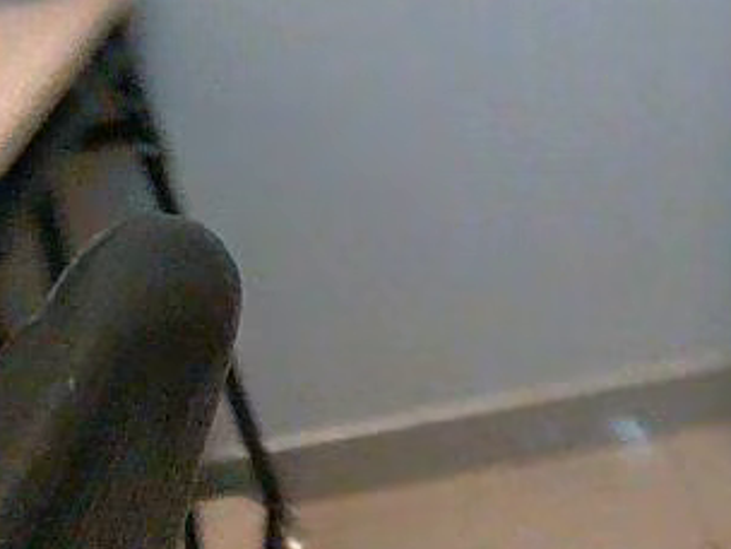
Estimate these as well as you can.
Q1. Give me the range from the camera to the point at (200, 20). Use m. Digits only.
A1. 0.906

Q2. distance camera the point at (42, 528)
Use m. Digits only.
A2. 0.065

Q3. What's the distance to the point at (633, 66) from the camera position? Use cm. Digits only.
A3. 92.1

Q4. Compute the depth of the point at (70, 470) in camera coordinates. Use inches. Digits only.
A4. 2.7

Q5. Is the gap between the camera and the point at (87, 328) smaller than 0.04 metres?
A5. No

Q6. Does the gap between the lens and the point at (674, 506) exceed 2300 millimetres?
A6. No

